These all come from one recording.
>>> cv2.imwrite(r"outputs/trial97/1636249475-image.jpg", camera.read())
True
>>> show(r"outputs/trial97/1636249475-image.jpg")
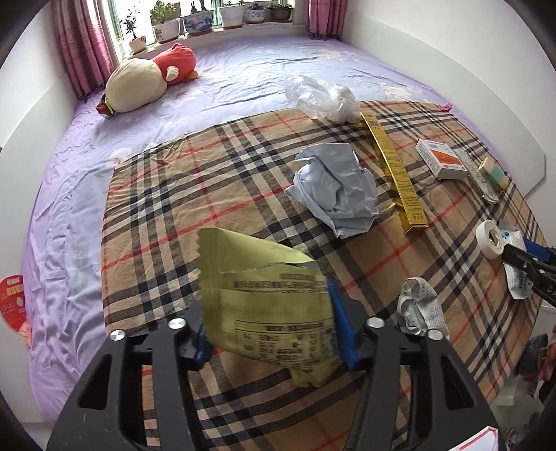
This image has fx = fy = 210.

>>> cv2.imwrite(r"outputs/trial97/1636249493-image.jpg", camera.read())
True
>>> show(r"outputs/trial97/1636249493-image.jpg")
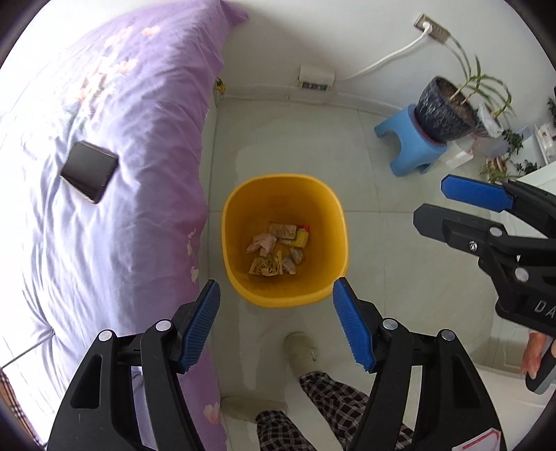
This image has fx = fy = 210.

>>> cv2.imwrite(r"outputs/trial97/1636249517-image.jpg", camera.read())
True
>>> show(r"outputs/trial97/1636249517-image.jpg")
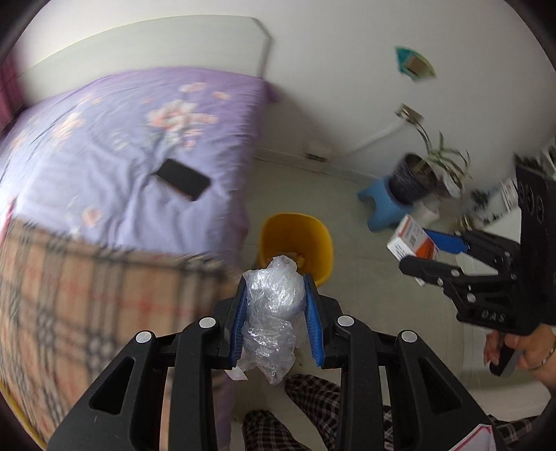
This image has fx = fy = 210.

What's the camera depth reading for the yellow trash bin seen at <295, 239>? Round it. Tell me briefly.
Its depth is about 76 centimeters.
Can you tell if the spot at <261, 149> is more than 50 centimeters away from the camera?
Yes.
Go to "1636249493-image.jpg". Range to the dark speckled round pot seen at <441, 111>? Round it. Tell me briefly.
The depth is 47 centimeters.
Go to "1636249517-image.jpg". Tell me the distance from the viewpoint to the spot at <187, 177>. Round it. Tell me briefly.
I'd say 49 centimeters.
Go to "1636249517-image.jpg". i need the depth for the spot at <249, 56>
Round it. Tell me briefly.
Roughly 65 centimeters from the viewpoint.
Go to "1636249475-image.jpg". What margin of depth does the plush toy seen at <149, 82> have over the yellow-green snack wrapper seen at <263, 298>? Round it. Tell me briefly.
Roughly 58 centimeters farther from the camera.
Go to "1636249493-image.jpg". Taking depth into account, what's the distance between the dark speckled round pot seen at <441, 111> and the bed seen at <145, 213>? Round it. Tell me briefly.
approx 85 centimeters
